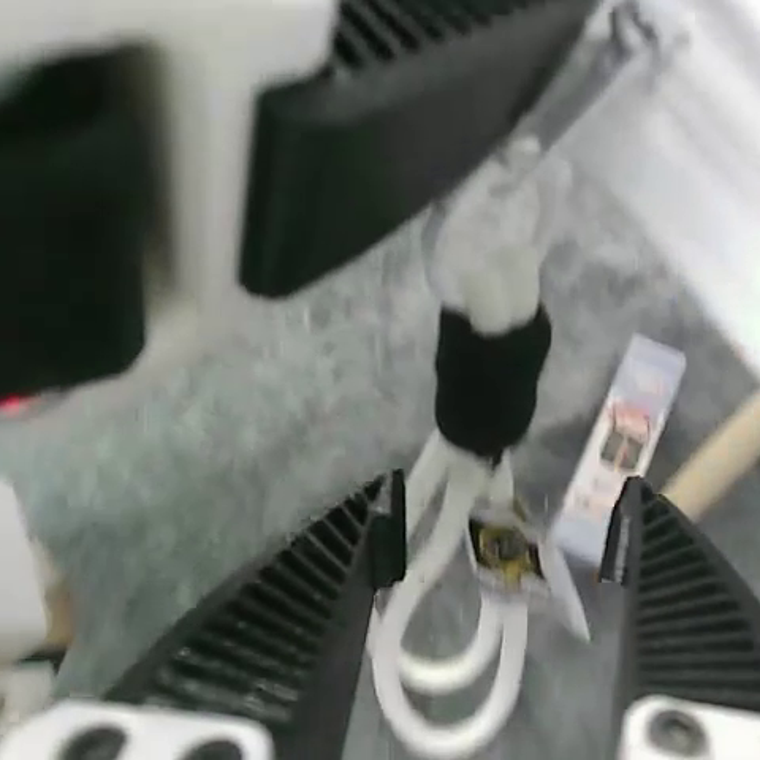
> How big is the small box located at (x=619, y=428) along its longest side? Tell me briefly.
Around 63 mm, longest side.
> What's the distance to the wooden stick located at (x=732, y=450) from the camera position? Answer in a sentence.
The wooden stick located at (x=732, y=450) sits about 190 mm away.
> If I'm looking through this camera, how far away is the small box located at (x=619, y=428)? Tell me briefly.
Depth: 184 mm.
